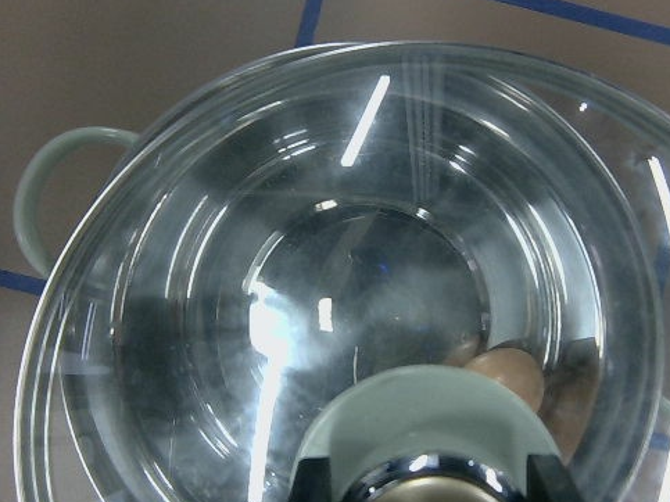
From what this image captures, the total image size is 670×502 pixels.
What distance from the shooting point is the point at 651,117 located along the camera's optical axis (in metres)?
0.196

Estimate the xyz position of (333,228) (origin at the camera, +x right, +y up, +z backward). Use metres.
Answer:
(-0.001, 0.010, -0.288)

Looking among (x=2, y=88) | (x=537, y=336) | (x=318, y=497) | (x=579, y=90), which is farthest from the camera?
(x=2, y=88)

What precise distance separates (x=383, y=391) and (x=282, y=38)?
11.08 inches

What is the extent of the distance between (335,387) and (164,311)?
0.089 metres

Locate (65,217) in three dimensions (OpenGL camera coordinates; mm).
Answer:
(-161, 20, -399)

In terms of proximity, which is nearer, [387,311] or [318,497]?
[318,497]

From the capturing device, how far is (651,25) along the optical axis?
0.374 metres

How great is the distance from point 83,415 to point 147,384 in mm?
29

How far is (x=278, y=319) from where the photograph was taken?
287 millimetres

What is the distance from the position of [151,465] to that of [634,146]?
0.199m

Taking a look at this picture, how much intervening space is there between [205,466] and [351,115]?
142mm

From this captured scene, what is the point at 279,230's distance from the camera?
283mm

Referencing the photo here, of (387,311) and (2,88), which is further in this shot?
(2,88)

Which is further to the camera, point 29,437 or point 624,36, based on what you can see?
point 624,36

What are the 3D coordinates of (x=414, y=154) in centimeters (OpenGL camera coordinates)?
(3.1, 3.8, -25.3)

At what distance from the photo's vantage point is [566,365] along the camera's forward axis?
0.896 feet

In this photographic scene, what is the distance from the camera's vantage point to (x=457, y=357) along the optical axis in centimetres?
30.0

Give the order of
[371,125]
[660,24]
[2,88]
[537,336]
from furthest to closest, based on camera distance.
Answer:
[2,88]
[660,24]
[537,336]
[371,125]

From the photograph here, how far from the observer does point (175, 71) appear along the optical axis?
39.4 cm

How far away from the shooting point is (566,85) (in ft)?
0.661

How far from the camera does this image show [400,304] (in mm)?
297

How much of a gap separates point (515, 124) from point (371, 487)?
13.9cm
